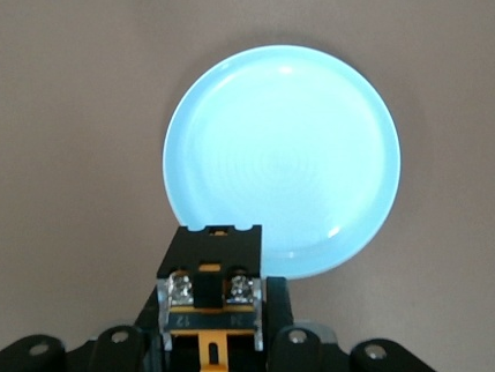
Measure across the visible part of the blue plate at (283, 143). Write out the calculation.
True size ≈ 18.6 cm
Edges: (185, 94), (384, 219)
Apparent size = √((384 - 185)² + (219 - 94)²) = 235 px
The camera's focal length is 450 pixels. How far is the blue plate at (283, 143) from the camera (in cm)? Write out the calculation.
Depth = focal length · true size / apparent size = 450 · 18.6 / 235 = 35.6 cm
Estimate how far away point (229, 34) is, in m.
0.357
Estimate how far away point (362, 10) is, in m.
0.350
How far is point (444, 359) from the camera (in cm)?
39.5
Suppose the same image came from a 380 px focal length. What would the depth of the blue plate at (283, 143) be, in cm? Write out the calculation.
Depth = focal length · true size / apparent size = 380 · 18.6 / 235 = 30.1 cm
